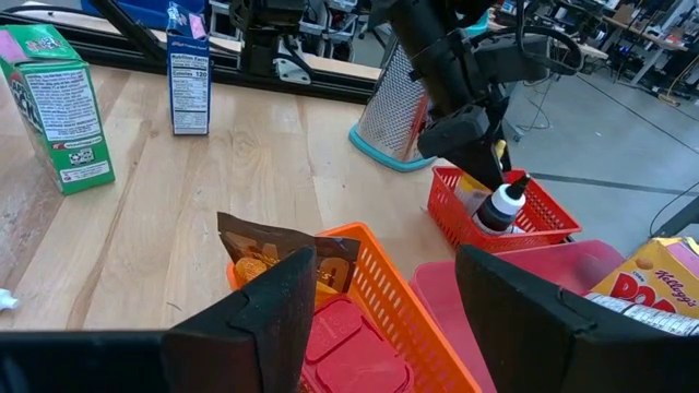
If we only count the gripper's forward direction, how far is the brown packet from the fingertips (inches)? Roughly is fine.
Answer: The brown packet is 3 inches ahead.
